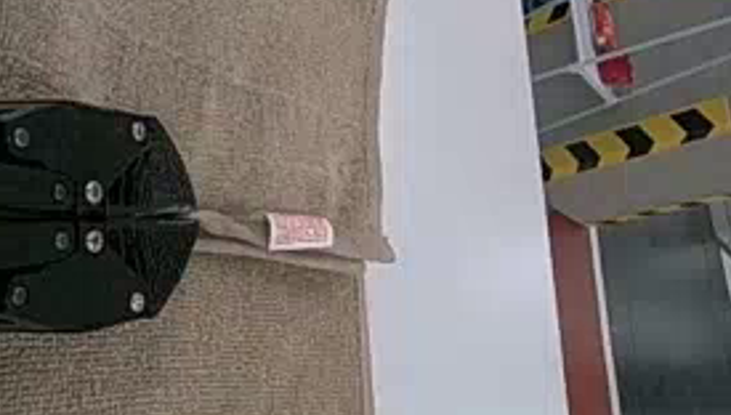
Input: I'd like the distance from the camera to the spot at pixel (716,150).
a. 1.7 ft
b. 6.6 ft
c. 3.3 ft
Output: b.
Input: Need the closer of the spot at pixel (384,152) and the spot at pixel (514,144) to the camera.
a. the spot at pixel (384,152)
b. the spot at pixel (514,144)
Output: a.
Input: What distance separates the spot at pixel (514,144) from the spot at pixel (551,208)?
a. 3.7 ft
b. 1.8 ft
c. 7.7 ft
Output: c.
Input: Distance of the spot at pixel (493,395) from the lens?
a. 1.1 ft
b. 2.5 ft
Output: a.
